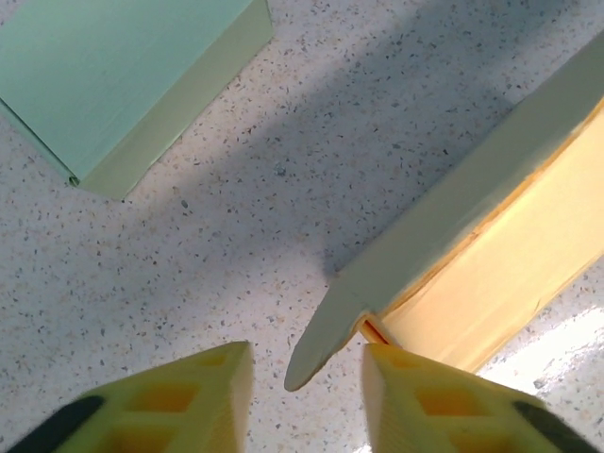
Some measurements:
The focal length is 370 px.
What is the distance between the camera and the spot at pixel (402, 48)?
22.9 cm from the camera.
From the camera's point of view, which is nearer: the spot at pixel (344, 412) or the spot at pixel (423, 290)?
The spot at pixel (423, 290) is in front.
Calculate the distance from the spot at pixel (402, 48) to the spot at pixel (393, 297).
18.9 cm or so.
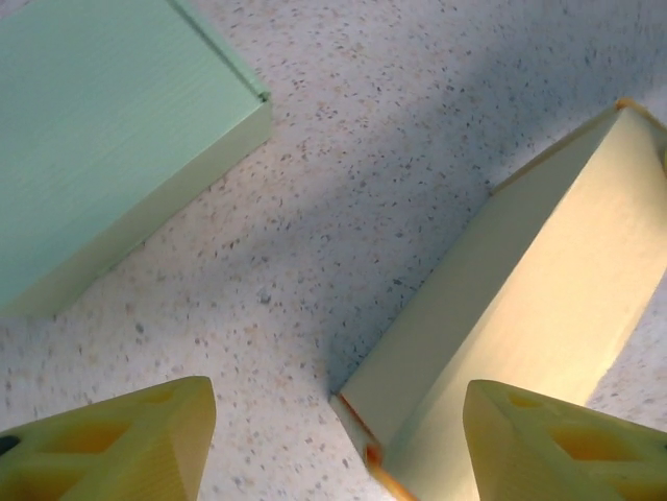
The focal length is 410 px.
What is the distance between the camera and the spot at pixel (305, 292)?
21.7 cm from the camera.
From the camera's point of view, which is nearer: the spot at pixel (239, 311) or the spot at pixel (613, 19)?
The spot at pixel (239, 311) is in front.
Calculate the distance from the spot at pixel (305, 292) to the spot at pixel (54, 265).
11.4 cm or so.
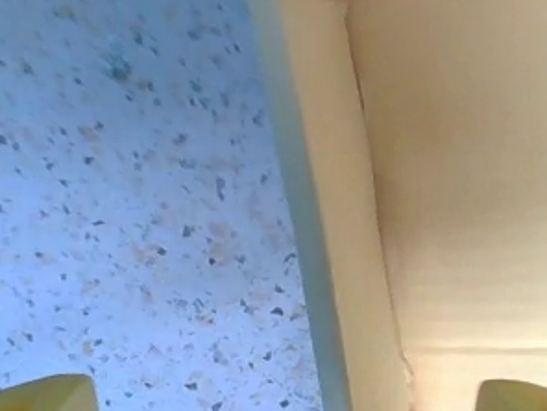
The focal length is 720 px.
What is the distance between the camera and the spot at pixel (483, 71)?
12.9 cm from the camera.
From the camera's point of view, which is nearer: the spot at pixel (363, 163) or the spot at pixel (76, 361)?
The spot at pixel (363, 163) is in front.
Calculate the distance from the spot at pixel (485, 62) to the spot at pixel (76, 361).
12.3 cm or so.
